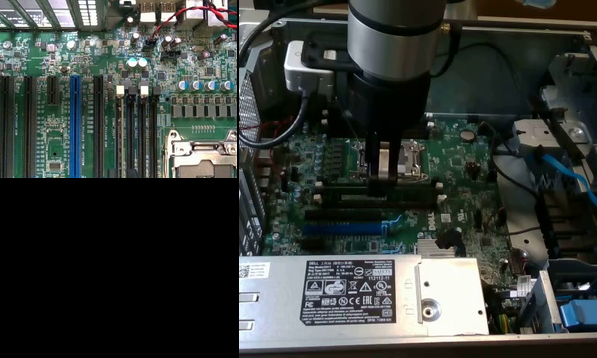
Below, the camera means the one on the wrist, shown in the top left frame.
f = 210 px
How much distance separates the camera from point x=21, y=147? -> 18.3 cm
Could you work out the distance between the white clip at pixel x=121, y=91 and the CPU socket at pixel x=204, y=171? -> 10.6 cm
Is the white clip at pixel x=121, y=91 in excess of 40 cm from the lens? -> no
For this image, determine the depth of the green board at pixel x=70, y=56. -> 19.5 cm
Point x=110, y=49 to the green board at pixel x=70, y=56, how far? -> 3.8 cm
